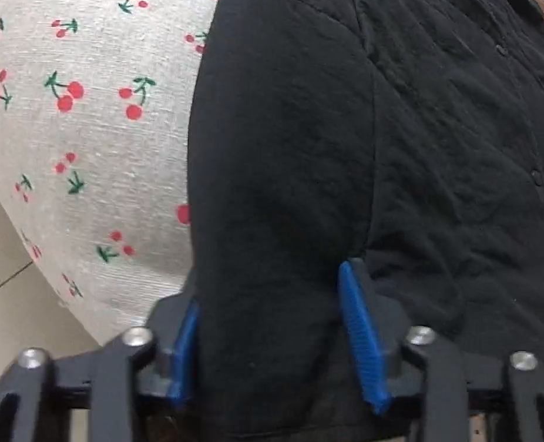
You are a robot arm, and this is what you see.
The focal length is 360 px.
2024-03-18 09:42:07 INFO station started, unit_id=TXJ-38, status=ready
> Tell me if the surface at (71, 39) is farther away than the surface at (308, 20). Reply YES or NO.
NO
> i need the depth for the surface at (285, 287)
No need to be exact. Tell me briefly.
4 inches.
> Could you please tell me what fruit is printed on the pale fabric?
The pale fabric is printed with cherries.
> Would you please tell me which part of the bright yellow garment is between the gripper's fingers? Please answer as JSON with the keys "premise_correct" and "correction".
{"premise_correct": false, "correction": "The garment between the gripper's fingers is black, not bright yellow."}
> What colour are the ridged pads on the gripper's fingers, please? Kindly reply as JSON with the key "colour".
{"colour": "blue"}
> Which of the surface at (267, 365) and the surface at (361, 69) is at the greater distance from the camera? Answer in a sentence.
I'd go with the surface at (361, 69).
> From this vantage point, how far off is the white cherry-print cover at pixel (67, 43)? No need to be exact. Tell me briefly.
Roughly 4 inches.
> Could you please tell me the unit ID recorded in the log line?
The unit ID recorded in the log line is TXJ-38.
